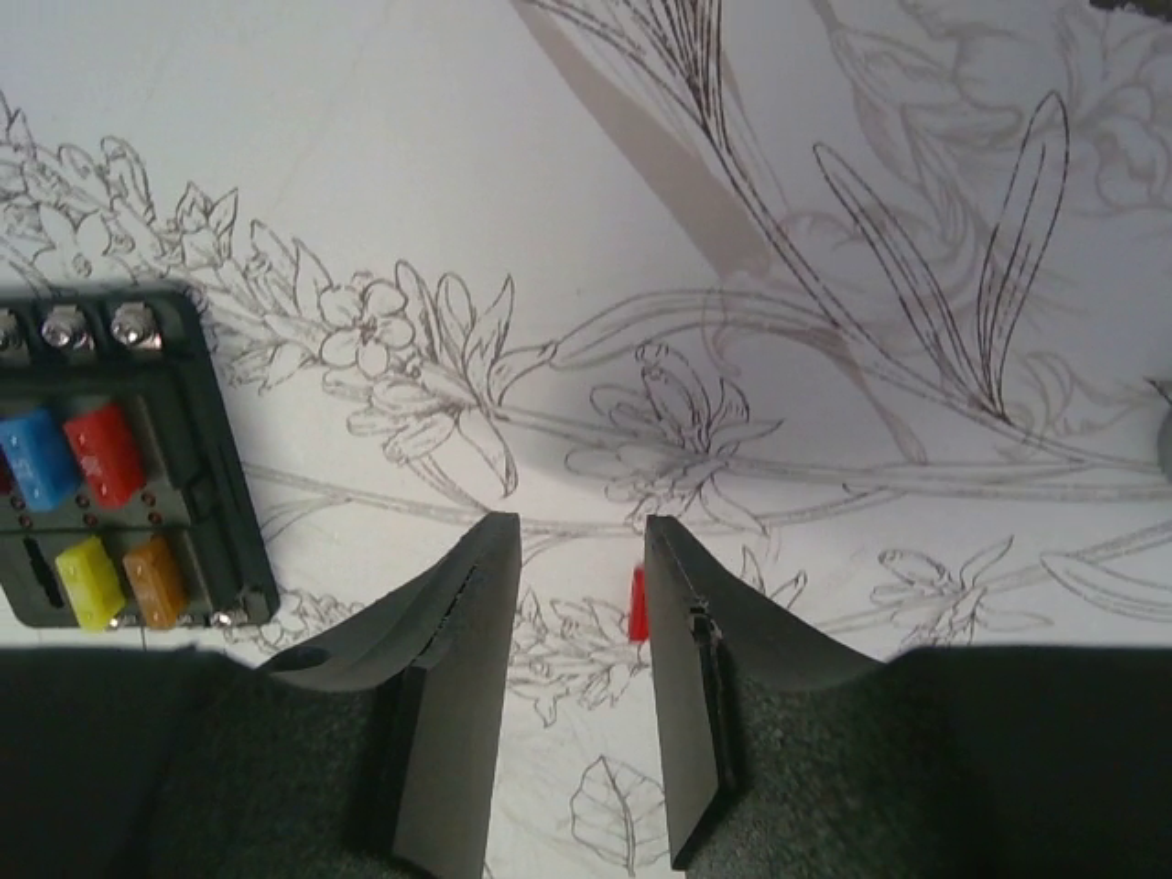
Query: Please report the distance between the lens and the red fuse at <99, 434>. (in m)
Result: 0.137 meters.
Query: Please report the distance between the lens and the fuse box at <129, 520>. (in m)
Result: 0.154 meters.
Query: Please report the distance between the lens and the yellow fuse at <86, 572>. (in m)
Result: 0.150 meters.
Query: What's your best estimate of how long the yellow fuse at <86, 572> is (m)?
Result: 0.019 meters.
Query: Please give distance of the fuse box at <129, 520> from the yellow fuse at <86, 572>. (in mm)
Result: 13 millimeters.
